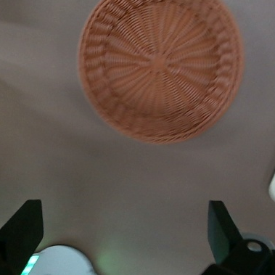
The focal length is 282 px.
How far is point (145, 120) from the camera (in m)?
0.56
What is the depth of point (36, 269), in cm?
62.7
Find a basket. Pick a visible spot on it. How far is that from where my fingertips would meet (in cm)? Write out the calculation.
Where the fingertips would meet: at (127, 204), depth: about 16.3 cm
Basket: at (160, 57), depth: about 53.5 cm
Ahead = object depth - fingertip depth = 53.5 - 16.3 = 37.2 cm
Right of the fingertips: about 3.5 cm
Down from the fingertips: about -15.9 cm
Straight-line distance = sqrt(ahead^2 + right^2 + down^2) = sqrt(37.2^2 + 3.5^2 + (-15.9)^2) = 40.6 cm
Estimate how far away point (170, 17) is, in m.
0.52
